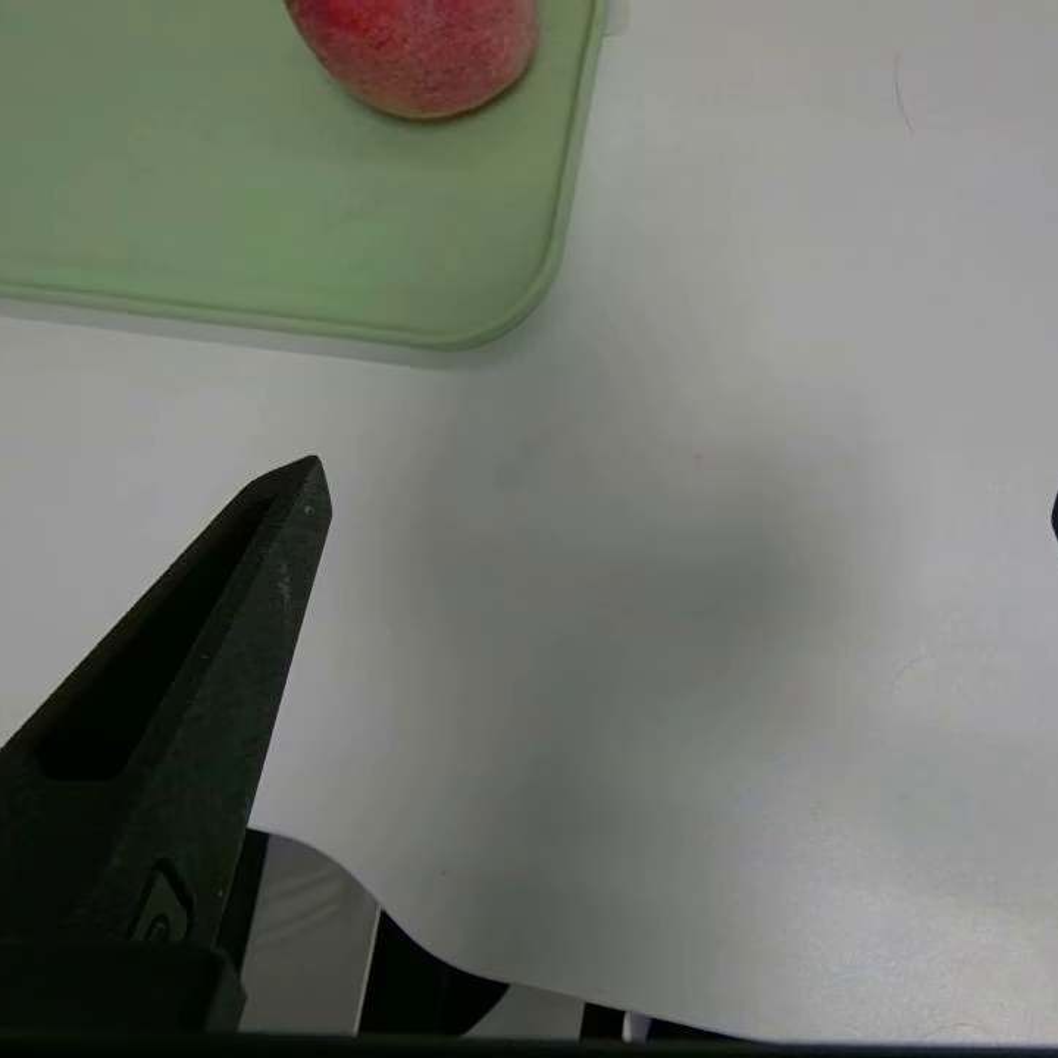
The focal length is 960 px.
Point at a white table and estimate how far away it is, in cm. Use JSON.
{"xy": [833, 296], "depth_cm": 26.8}
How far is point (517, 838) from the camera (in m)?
0.259
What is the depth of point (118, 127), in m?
0.308
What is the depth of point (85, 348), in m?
0.300
